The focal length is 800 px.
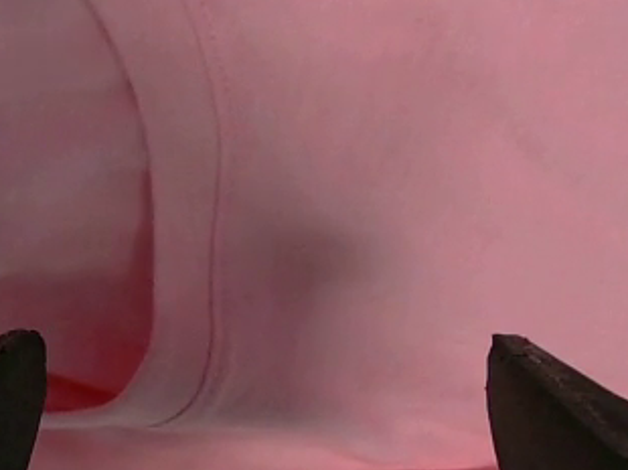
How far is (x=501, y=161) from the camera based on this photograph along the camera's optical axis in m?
0.19

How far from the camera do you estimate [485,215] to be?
7.92 inches

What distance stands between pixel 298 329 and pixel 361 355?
21mm

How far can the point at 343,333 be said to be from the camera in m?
0.20

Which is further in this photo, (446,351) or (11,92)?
(446,351)

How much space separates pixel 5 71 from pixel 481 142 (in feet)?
0.35

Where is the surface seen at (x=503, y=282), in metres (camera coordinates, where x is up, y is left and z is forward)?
(-0.013, -0.050, 0.214)

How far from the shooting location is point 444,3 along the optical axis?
169mm

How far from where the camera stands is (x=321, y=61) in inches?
6.56

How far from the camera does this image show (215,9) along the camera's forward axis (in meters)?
0.15

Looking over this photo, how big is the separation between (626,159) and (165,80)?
120mm

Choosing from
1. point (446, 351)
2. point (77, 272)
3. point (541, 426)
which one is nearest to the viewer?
point (541, 426)

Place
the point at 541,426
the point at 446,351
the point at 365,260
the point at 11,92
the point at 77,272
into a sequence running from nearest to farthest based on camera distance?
the point at 541,426
the point at 11,92
the point at 77,272
the point at 365,260
the point at 446,351

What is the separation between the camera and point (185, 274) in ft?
0.58

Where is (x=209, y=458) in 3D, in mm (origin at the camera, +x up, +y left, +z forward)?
(-58, 27, 203)

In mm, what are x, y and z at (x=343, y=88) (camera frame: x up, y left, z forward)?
(31, -6, 171)

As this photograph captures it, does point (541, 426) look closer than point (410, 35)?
Yes

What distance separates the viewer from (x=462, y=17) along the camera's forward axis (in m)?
0.17

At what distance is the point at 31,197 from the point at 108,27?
39mm

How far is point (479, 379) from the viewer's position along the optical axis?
22.6 cm

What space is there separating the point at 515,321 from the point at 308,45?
0.334ft

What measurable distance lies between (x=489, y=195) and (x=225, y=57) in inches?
3.00

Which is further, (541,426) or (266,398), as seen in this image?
(266,398)
